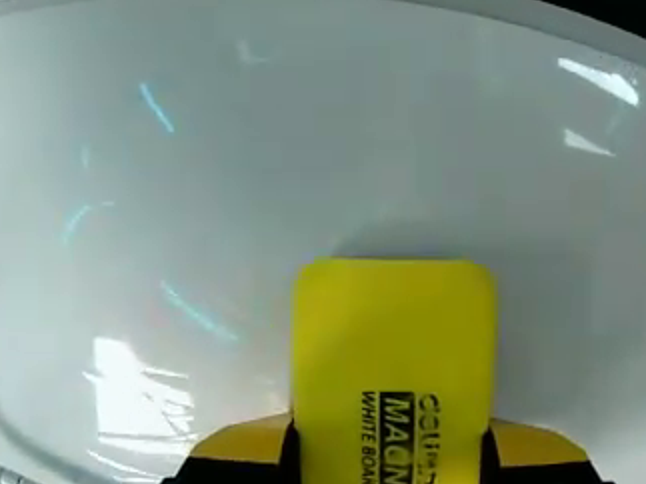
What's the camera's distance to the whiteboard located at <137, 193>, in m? Roughly 0.131 m.
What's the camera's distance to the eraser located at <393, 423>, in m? Roughly 0.092 m.
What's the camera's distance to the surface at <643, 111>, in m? Roughly 0.124 m.
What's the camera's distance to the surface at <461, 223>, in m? Roughly 0.124 m.
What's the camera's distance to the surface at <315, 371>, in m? Roughly 0.097 m.
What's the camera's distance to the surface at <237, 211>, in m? Roughly 0.129 m.
